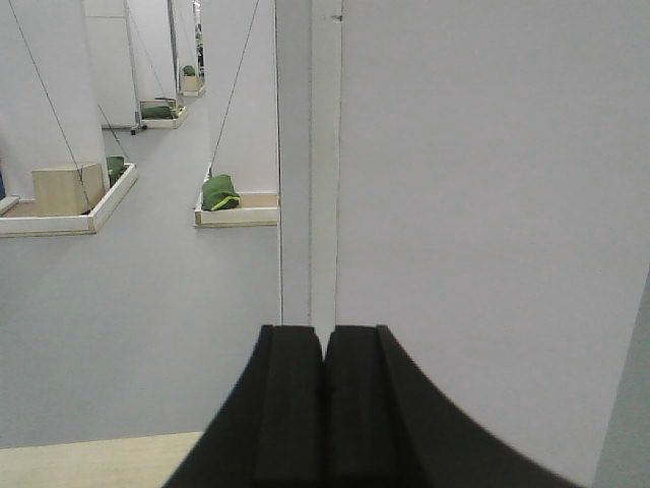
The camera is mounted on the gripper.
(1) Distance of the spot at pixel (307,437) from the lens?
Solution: 7.7 cm
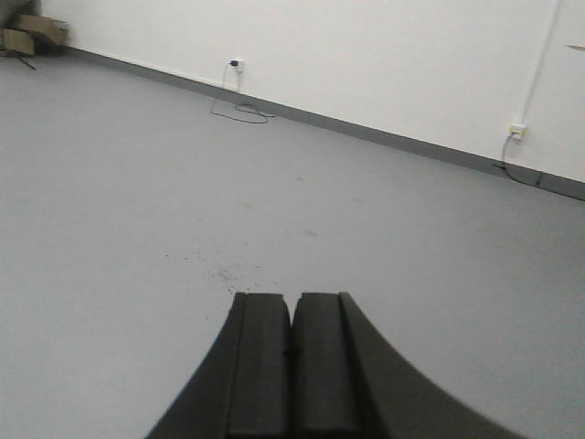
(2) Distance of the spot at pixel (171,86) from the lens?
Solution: 401.6 cm
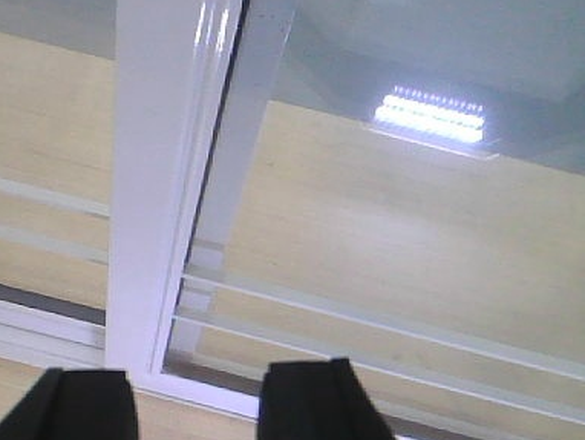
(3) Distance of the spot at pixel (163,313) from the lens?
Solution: 84.7 cm
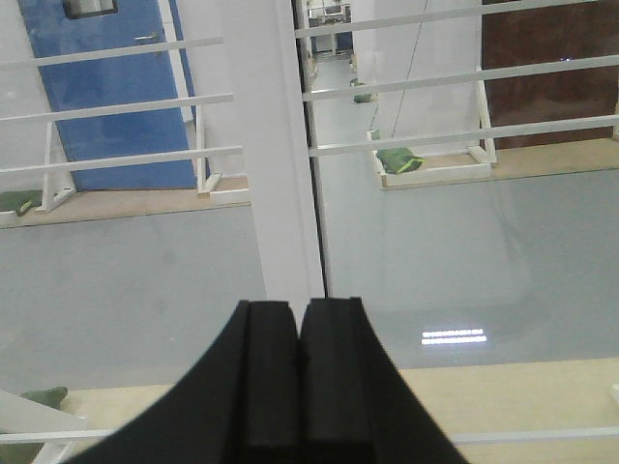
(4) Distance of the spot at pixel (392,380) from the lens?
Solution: 8.5 cm
